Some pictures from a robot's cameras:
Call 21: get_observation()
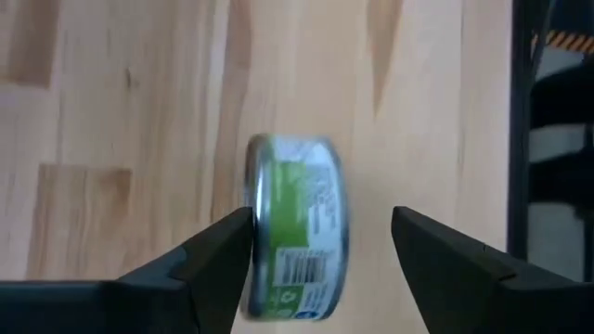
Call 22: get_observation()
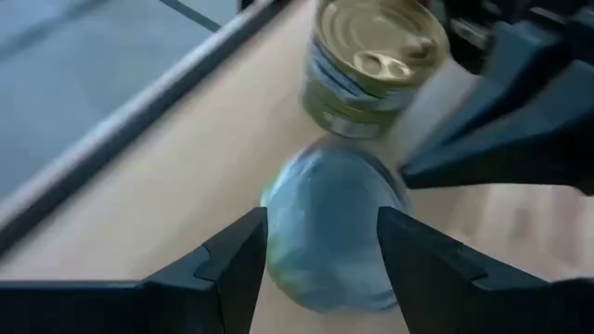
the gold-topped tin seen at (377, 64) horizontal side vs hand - right
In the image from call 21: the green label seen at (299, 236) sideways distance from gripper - 10 millimetres left
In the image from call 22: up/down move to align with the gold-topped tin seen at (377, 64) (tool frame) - 53 millimetres up
